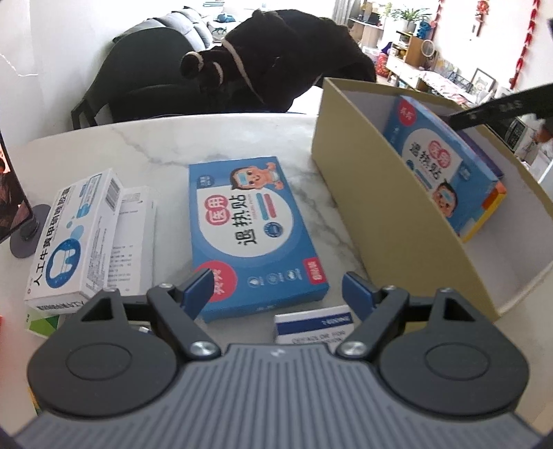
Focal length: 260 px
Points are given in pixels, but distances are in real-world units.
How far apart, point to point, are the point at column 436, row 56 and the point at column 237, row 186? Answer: about 330.3 cm
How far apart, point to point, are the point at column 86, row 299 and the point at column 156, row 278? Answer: about 8.2 cm
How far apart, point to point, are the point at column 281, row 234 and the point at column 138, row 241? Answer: about 12.7 cm
